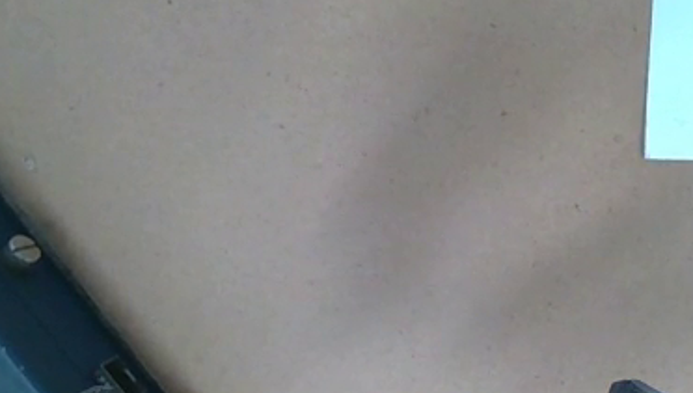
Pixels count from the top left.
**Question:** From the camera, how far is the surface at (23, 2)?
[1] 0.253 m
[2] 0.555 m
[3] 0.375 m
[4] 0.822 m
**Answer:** 1

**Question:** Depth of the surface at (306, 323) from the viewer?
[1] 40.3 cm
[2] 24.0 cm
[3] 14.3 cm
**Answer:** 2

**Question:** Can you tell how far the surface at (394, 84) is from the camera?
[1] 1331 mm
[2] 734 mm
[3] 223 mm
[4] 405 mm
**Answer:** 3

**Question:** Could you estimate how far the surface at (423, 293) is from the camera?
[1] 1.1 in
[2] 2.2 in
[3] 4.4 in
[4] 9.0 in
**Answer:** 4

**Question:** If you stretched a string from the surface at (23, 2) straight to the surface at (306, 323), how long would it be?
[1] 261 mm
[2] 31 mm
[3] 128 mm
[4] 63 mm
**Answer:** 3

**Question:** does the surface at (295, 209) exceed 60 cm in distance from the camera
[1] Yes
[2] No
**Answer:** 2

